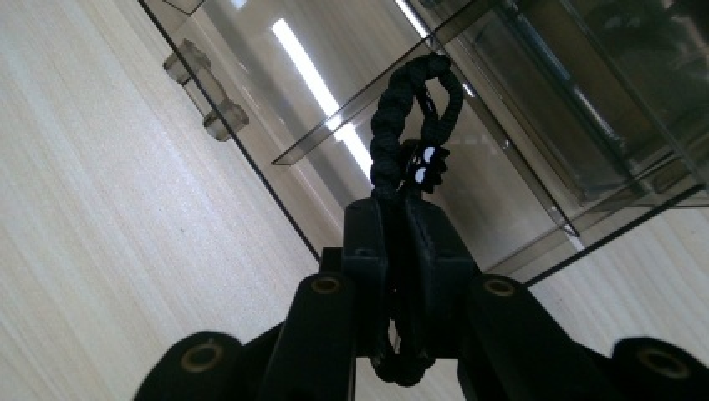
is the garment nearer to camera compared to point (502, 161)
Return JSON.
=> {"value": null}
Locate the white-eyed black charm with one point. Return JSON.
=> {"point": [423, 167]}
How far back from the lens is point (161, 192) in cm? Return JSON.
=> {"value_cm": 15.7}
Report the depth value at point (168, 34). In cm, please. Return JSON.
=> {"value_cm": 11.5}
